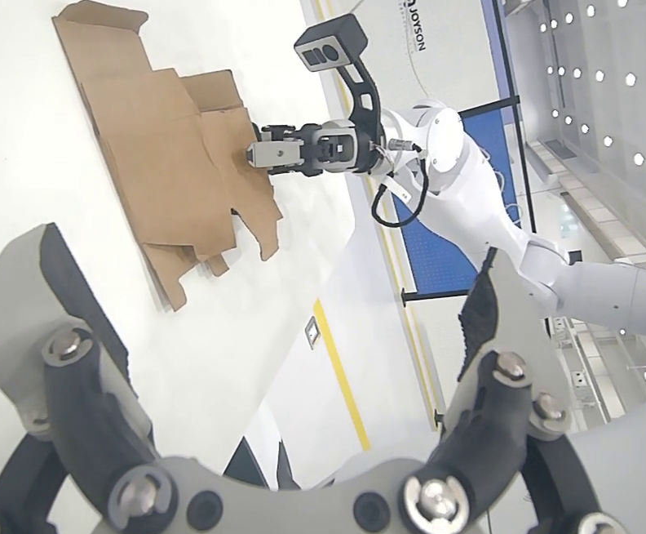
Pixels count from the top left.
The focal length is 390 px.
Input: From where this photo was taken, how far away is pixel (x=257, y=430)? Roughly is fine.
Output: 81 centimetres
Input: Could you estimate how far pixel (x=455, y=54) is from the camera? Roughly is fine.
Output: 261 centimetres
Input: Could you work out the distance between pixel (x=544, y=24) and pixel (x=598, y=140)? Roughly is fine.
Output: 200 centimetres
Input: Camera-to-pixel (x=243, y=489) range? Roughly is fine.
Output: 6 centimetres
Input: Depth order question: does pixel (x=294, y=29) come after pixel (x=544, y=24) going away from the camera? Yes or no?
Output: No
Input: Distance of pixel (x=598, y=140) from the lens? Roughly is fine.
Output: 617 centimetres
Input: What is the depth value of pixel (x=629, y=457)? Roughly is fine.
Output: 35 centimetres
